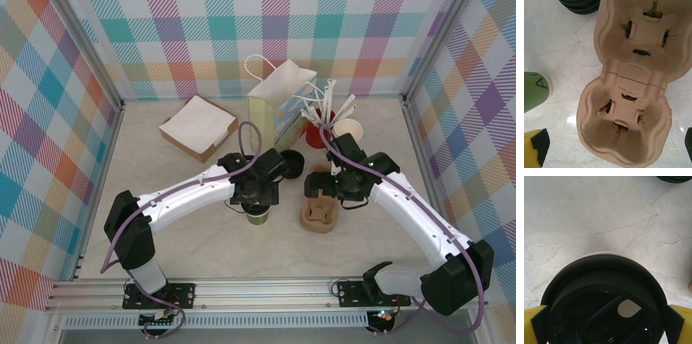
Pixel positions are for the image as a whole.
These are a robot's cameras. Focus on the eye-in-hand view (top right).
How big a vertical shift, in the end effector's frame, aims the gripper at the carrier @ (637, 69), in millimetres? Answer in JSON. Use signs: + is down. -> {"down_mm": -23}
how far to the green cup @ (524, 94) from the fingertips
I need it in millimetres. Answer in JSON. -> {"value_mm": 176}
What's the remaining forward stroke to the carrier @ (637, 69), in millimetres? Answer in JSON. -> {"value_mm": 67}
